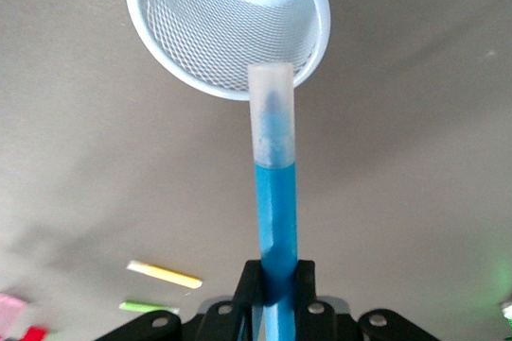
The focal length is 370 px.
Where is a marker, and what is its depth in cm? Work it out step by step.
Location: (275, 203)
Edges: (258, 214), (296, 212)
Span in pixels = sqrt((296 - 258)^2 + (214 - 212)^2) = 38 px
Real span ≈ 1.5 cm
Distance from the camera = focal length * real span / span in pixels = 370 * 1.5 / 38 = 14.6 cm
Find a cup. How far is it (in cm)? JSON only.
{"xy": [227, 11], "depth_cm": 22.6}
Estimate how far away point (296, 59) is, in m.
0.19
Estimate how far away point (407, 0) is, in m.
0.24
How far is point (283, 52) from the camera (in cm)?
20.4
